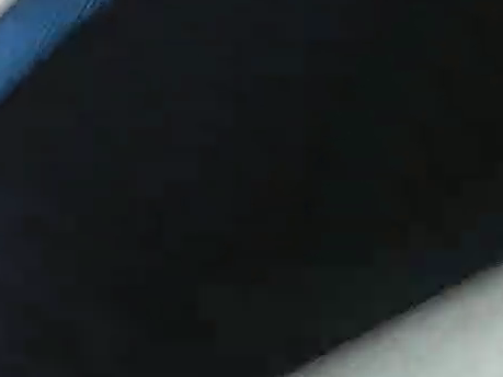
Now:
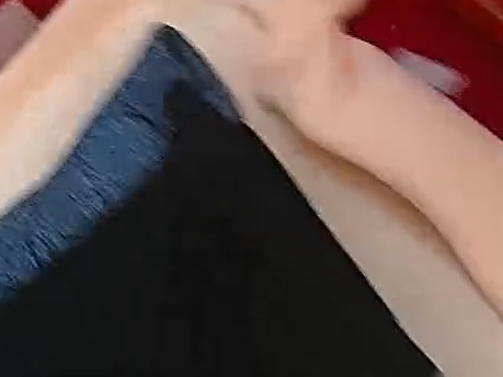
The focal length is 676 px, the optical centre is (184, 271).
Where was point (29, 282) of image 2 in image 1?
out of view
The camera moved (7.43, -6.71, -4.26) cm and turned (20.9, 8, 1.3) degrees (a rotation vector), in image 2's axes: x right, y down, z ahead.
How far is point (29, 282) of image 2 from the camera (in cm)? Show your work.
Match in image 1: out of view, so can't triangulate
Estimated depth ≈ 22.5 cm
